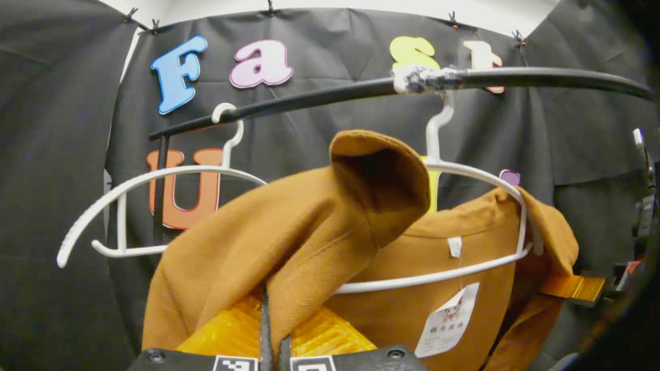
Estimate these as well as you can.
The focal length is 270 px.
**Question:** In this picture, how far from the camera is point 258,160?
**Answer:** 72.5 centimetres.

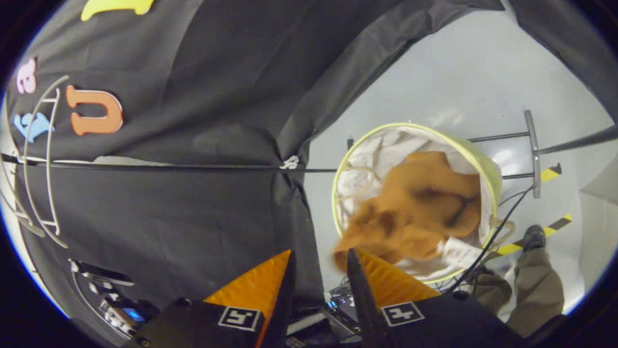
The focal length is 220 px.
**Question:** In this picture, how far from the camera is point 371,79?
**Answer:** 94.6 centimetres.

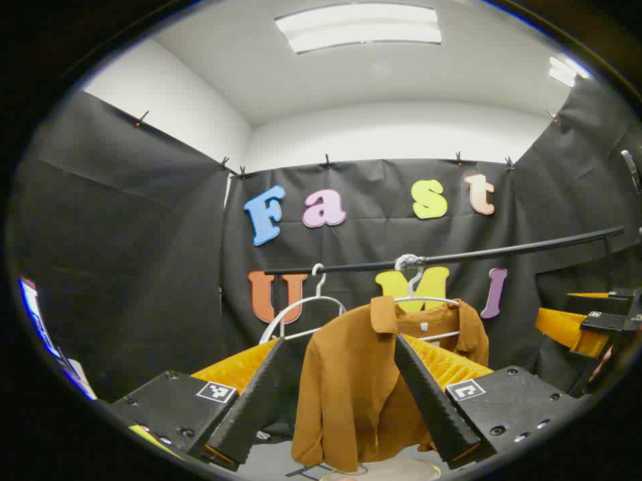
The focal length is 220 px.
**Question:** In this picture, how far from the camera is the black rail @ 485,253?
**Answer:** 26.9 centimetres.

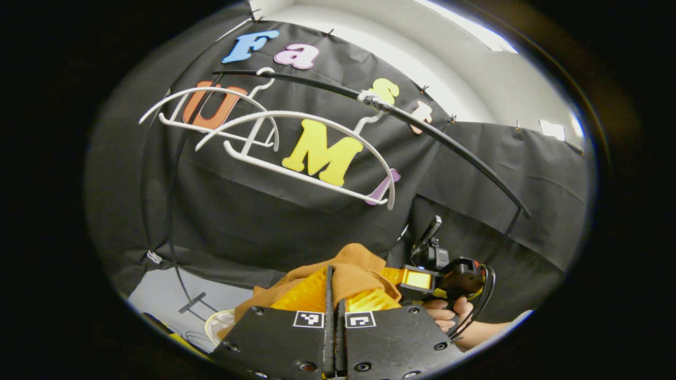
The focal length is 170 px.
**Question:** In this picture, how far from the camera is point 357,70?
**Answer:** 66.6 centimetres.

